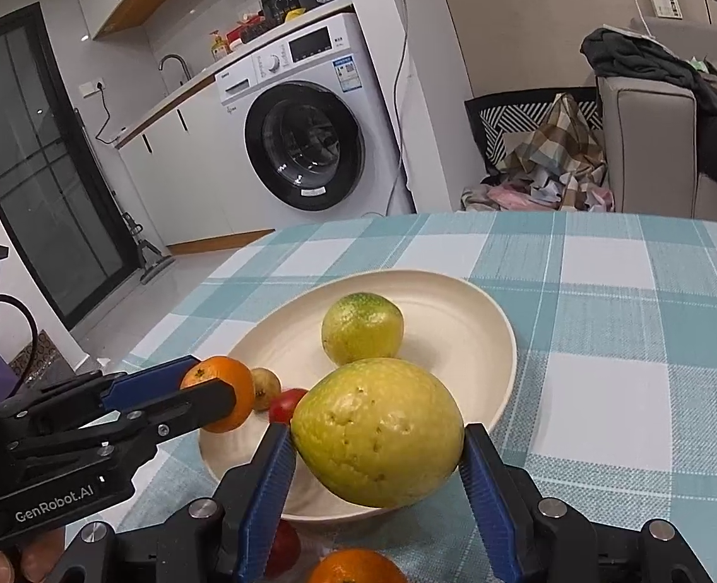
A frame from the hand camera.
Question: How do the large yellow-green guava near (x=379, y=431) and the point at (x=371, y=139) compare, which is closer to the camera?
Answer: large yellow-green guava near (x=379, y=431)

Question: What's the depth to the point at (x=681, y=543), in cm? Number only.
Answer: 5

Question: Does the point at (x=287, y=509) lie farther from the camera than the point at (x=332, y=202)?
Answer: No.

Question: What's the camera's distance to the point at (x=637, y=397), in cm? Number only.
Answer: 16

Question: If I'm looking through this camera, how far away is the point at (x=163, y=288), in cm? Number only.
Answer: 195

